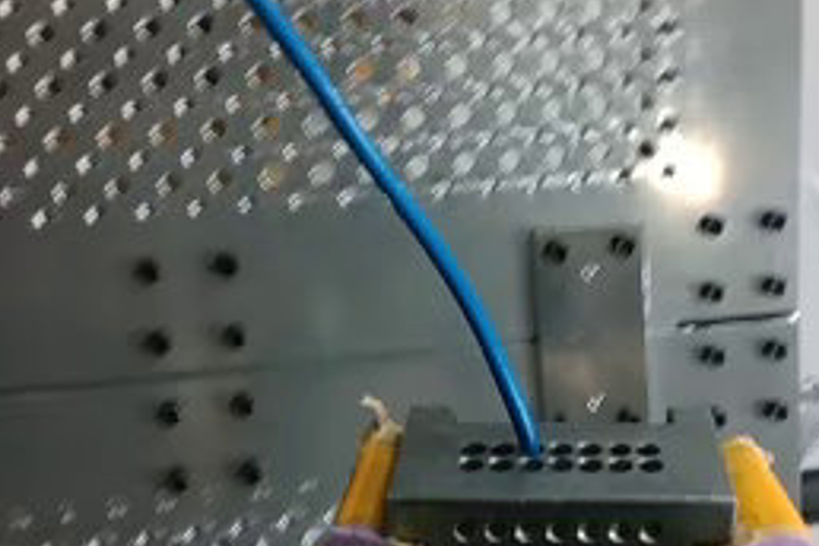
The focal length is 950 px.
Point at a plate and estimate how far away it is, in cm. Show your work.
Location: (592, 322)
Edge pixels: (534, 336), (642, 332)
Size in the image = sqrt((642 - 534)**2 + (336 - 332)**2) = 108 px
True size ~ 5.0 cm
Depth = focal length * true size / size in the image = 950 * 5.0 / 108 = 44.0 cm
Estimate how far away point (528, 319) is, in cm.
43.1
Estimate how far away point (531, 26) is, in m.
0.407
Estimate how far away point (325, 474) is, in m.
0.429
